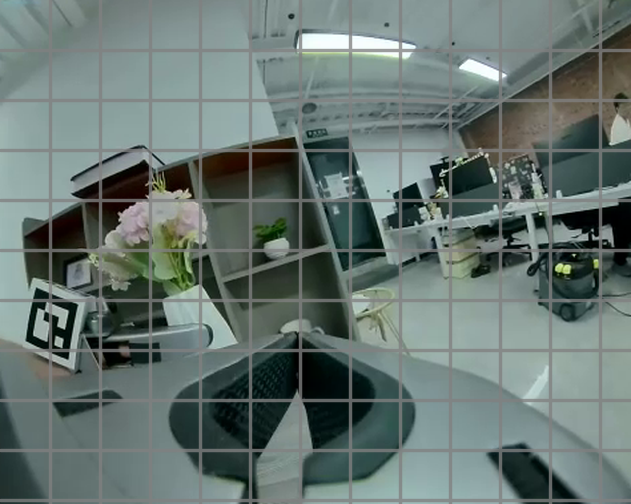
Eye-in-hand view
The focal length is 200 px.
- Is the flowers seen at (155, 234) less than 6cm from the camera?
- no
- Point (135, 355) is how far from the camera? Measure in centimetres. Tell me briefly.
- About 13cm from the camera.
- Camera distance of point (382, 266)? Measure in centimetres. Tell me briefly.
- Approximately 352cm.
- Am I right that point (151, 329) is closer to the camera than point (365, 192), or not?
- yes
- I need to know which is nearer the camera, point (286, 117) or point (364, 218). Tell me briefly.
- Should be point (286, 117).
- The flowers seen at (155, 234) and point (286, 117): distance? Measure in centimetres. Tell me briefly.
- About 308cm apart.
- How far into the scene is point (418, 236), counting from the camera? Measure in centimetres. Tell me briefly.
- It's 383cm away.
